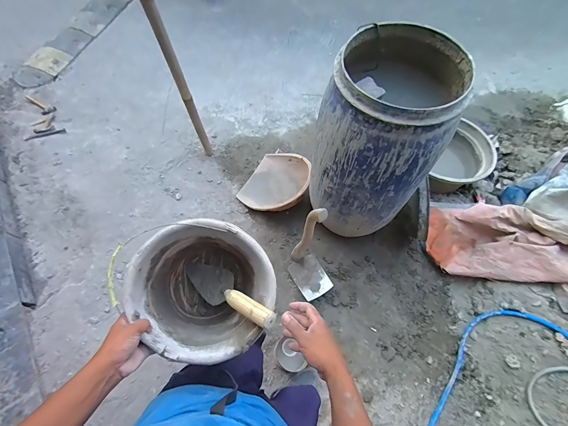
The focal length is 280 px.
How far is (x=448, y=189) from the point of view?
1.796m

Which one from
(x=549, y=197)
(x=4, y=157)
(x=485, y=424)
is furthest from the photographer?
(x=4, y=157)

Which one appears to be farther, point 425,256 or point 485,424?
point 425,256

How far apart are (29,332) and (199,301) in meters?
1.192

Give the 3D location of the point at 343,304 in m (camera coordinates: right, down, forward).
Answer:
(0.318, 0.491, 1.515)

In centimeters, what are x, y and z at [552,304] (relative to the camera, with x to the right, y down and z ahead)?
(126.7, 43.2, 132.7)

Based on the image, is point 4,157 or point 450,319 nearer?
point 450,319

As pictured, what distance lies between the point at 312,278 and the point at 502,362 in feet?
3.139

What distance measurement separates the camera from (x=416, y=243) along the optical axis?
164.9 centimetres

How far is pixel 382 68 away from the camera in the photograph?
43.55 inches

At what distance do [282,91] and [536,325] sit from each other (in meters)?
2.099

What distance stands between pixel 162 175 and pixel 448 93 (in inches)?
64.96

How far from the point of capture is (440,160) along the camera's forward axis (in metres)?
2.286

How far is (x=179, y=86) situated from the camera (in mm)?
1457

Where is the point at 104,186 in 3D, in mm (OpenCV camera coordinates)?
(-1117, -163, 1755)

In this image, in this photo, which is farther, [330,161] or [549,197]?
[549,197]

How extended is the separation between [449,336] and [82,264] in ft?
6.429

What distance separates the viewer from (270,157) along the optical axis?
74.28 inches

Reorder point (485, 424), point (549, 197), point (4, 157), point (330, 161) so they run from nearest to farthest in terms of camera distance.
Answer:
point (330, 161) → point (485, 424) → point (549, 197) → point (4, 157)

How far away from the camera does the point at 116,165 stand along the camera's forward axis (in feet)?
5.981

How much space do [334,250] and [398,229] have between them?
0.393 metres

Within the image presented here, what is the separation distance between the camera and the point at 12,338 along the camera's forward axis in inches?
50.99

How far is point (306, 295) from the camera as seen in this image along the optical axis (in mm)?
1510
